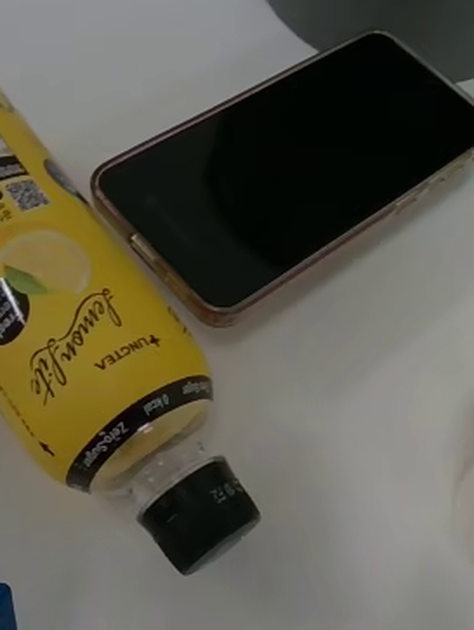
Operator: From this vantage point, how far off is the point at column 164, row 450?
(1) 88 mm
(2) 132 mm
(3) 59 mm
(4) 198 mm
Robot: 4
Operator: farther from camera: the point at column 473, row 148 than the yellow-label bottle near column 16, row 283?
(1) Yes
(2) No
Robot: 1
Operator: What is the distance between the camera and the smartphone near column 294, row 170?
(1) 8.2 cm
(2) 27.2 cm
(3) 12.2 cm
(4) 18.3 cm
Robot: 2
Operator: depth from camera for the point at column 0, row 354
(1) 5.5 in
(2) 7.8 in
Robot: 2
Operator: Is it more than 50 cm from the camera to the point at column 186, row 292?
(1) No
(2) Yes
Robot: 1
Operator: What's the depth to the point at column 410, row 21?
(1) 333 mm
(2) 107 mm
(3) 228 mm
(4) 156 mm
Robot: 1
